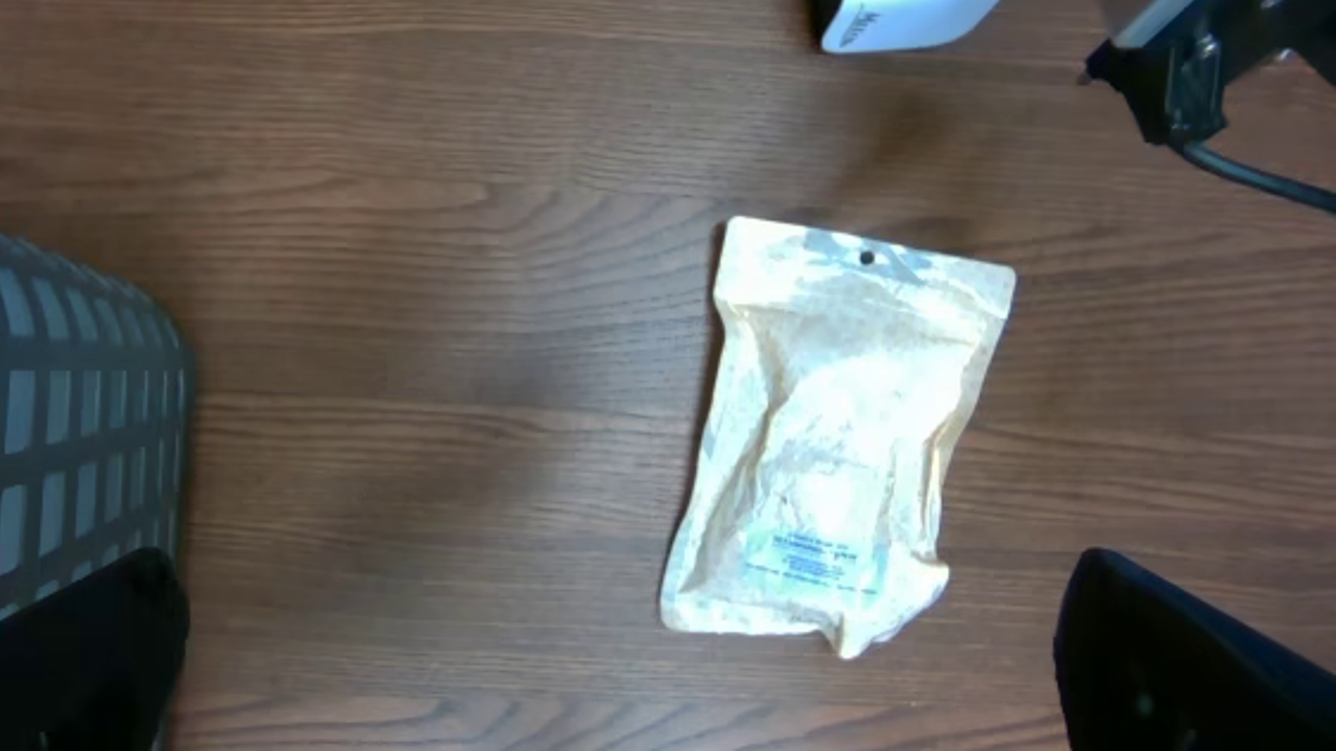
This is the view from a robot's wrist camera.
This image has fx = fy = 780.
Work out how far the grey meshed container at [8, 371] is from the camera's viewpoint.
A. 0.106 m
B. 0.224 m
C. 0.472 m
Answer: B
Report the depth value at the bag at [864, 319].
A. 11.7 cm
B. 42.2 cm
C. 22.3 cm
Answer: B
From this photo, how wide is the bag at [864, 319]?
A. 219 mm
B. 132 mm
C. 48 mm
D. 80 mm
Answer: B
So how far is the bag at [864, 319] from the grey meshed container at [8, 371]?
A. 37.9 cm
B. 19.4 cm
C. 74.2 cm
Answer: A
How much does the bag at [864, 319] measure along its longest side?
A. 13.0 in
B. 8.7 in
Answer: B
